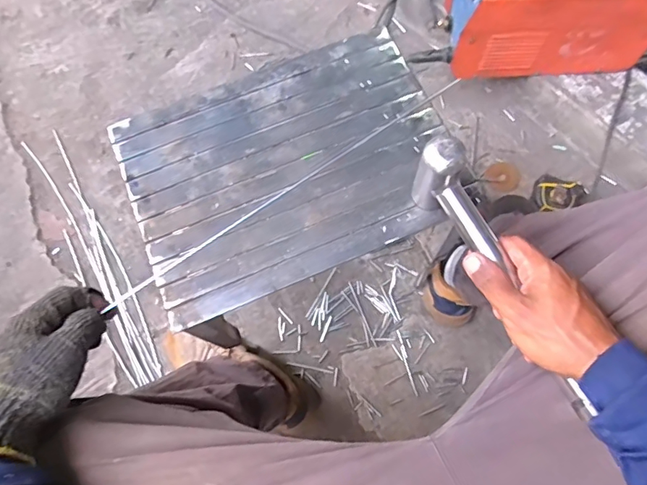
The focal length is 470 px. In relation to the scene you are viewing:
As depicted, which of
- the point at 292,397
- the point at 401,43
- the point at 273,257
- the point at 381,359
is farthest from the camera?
the point at 401,43

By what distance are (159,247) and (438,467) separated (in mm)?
329

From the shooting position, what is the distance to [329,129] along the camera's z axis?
1.717 ft

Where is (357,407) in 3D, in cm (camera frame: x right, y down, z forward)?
(5.8, 27.8, 79.4)

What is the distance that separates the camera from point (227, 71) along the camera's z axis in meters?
1.034

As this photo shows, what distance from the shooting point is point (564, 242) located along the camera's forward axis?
549mm

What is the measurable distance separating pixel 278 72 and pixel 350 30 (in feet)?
1.955

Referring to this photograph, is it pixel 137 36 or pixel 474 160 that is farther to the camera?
pixel 137 36

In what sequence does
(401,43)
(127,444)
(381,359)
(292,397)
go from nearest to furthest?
(127,444) → (292,397) → (381,359) → (401,43)

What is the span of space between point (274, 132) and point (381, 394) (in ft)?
1.612

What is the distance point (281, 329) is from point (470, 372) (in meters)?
0.335

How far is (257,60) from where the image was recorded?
3.409ft

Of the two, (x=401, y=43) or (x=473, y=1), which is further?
(x=401, y=43)

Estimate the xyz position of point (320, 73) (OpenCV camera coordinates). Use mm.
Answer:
(-4, -197, 550)

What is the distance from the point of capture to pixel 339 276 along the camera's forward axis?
0.877m

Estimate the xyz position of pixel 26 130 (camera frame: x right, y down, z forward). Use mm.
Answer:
(-641, -241, 1015)

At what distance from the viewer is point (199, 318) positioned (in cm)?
46.3

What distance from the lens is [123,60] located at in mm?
1055

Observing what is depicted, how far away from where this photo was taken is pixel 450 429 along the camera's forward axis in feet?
1.305

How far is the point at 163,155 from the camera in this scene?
0.519m

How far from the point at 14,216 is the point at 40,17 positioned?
509 mm

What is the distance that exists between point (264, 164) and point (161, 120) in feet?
0.431

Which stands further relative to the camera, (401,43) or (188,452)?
(401,43)
